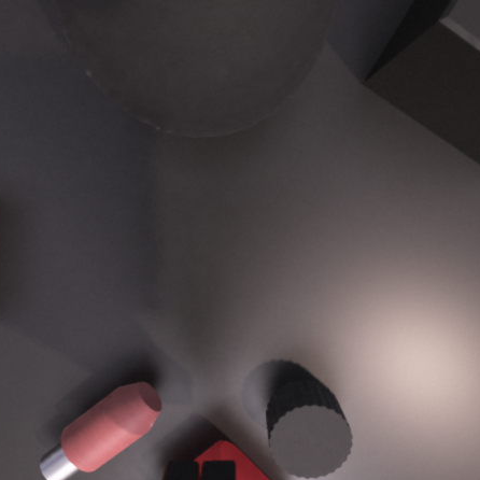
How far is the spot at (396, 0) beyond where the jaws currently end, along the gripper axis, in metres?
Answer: 0.024
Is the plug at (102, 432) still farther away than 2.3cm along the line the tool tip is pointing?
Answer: nope
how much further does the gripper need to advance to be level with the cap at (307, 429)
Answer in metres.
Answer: 0.011
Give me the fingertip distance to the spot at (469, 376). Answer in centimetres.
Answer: 9.1
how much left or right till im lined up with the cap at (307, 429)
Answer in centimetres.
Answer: 3.0 to the right
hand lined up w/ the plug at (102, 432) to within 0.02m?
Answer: nope
